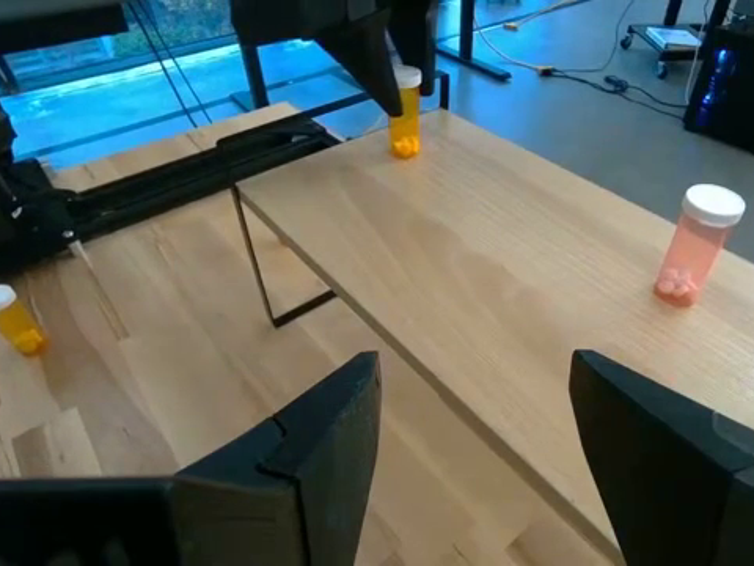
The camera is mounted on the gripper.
Listing them right to left as the camera sees them, which should I name first, the pink bottle at (713, 205) or the cap at (406, 73)? Answer: the pink bottle
Compared with the cap at (406, 73), does the pink bottle at (713, 205) have more room between it and the photo's top edge? Answer: yes
Which of the pink bottle at (713, 205) or the cap at (406, 73) has the larger y coordinate if y increases downward in the image? Answer: the pink bottle
If someone meant to list the cap at (406, 73) and the pink bottle at (713, 205) from left to right but mistakenly went right to left, which would they name first, the pink bottle at (713, 205) or the cap at (406, 73)? Answer: the pink bottle
If a point cloud filter discards everything beyond a cutoff distance, which of the cap at (406, 73) or the pink bottle at (713, 205) could survive while the other is cut? Answer: the pink bottle
